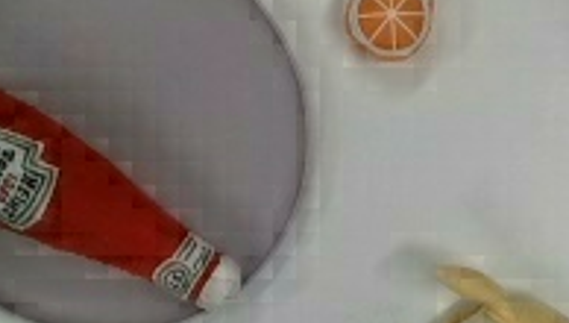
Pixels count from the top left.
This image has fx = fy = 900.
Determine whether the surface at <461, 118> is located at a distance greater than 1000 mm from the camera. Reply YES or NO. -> NO
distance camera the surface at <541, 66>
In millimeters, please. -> 586 mm
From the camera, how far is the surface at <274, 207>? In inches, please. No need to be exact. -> 23 in
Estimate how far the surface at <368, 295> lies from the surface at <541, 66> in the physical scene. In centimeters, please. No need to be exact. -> 19 cm
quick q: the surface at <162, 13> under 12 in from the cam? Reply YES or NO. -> NO
